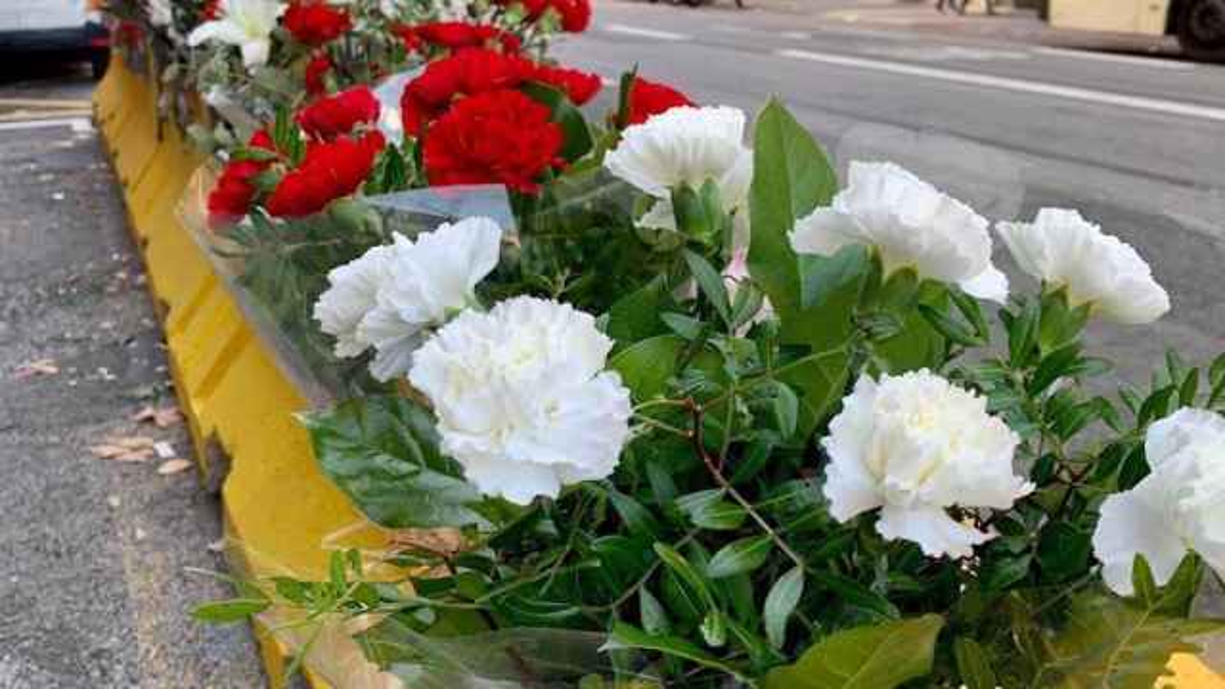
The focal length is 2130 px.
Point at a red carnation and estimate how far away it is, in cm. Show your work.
Position in the image: (492, 142)
Opposite edges: (423, 152), (561, 133)
Span in pixels = √((561 − 423)² + (152 − 133)²) = 139 px
Real span ≈ 6.3 cm
Distance from the camera = focal length × real span / span in pixels = 2130 × 6.3 / 139 = 96.5 cm
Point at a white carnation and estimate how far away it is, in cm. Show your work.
Position in the image: (525, 397)
Opposite edges: (437, 333), (615, 464)
Span in pixels = √((615 − 437)² + (464 − 333)²) = 221 px
Real span ≈ 7.7 cm
Distance from the camera = focal length × real span / span in pixels = 2130 × 7.7 / 221 = 74.2 cm
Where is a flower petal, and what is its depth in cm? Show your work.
Position in the image: (931, 531)
Opposite edges: (879, 519), (984, 542)
Span in pixels = √((984 − 879)² + (542 − 519)²) = 107 px
Real span ≈ 3.7 cm
Distance from the camera = focal length × real span / span in pixels = 2130 × 3.7 / 107 = 73.7 cm
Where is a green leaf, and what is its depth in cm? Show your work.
Position in the image: (778, 215)
Opposite edges: (776, 100), (797, 343)
Span in pixels = √((797 − 776)² + (343 − 100)²) = 244 px
Real span ≈ 9.8 cm
Distance from the camera = focal length × real span / span in pixels = 2130 × 9.8 / 244 = 85.5 cm
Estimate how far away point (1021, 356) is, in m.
0.83
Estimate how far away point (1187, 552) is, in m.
0.73
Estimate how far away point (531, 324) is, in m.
0.77
